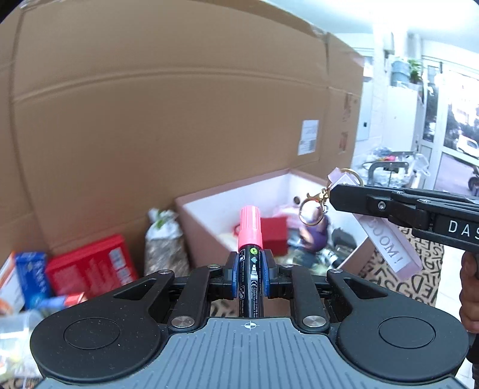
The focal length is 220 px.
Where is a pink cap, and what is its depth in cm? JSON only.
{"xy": [250, 223], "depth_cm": 16.4}
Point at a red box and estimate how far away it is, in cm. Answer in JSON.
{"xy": [98, 268], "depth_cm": 26.0}
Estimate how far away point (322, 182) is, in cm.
47.7
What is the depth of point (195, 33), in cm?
26.5
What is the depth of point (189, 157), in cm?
35.3
